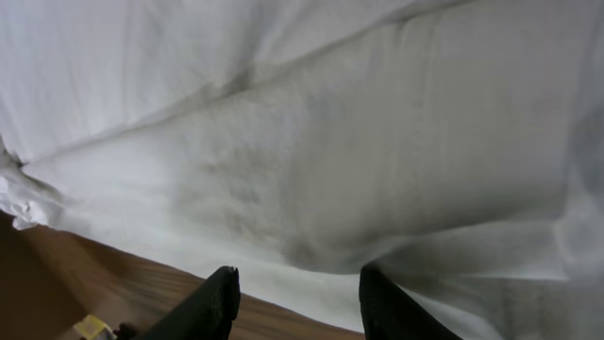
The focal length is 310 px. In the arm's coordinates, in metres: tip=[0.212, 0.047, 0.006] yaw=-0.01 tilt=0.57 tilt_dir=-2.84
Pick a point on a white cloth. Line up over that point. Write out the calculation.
White cloth: pixel (384, 157)
Spot straight below the gripper: (323, 246)
Gap right in the image: about 0.015 m
Gap up in the image: about 0.040 m
Image right, in the arm's axes = (cos(yaw), sin(yaw)) = (cos(-0.01), sin(-0.01)) = (1.000, -0.010)
Image up, in the arm's axes = (-sin(yaw), cos(yaw)) = (0.010, 1.000)
Move = gap right * image right + gap up * image up = 0.015 * (1.000, -0.010) + 0.040 * (0.010, 1.000) = (0.015, 0.040) m
New position = tip + move = (0.212, 0.047) + (0.015, 0.040) = (0.227, 0.087) m
Distance to move = sqrt(0.015^2 + 0.040^2) = 0.043 m
Lined up already (within 0.02 m)? 0.043 >= 0.02, so no
